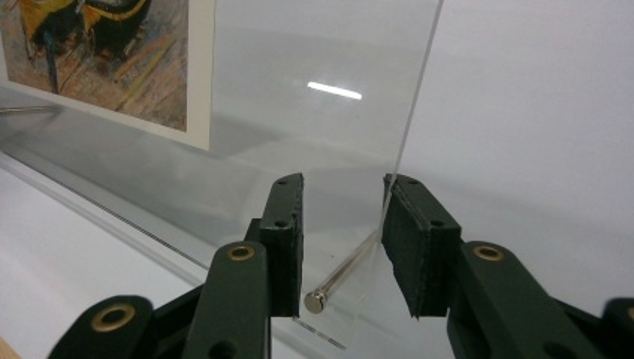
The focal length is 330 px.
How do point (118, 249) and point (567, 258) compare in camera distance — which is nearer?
point (567, 258)

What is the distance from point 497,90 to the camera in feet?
0.75

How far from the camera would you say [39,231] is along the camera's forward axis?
8.01 inches

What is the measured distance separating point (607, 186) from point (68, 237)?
1.012ft

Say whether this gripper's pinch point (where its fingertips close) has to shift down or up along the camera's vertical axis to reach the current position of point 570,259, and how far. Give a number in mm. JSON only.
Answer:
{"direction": "down", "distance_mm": 29}

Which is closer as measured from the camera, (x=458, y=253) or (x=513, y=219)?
(x=458, y=253)

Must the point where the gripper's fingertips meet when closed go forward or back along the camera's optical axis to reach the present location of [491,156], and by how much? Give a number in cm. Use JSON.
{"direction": "forward", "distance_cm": 8.1}

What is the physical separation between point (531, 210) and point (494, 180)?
0.02m

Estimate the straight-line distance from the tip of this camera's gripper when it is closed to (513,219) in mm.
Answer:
107

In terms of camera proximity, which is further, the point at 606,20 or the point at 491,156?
the point at 606,20

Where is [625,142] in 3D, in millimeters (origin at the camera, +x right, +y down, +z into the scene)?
(180, -22, 187)

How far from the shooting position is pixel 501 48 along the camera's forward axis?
260mm

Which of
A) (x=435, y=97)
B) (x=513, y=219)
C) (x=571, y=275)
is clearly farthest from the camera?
(x=435, y=97)

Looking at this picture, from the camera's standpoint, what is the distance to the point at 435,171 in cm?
19.1

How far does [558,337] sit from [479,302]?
0.01 metres

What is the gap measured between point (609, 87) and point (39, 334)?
0.37m

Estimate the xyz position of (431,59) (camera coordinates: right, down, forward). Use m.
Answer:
(0.094, -0.099, 0.263)

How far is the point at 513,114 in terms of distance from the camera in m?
0.21

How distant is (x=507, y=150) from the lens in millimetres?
194

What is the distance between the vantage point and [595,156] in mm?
183

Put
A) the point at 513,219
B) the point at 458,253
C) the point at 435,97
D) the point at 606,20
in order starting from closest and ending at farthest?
the point at 458,253, the point at 513,219, the point at 435,97, the point at 606,20

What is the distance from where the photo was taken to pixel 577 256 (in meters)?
0.15

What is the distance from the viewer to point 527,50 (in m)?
0.26

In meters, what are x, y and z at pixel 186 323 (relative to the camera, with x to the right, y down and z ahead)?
(-0.026, 0.029, 0.065)

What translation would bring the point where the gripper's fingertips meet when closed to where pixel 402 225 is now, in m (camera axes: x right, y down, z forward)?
(0.015, 0.004, -0.024)

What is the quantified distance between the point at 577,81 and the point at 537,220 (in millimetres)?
129

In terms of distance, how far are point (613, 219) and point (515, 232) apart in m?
0.05
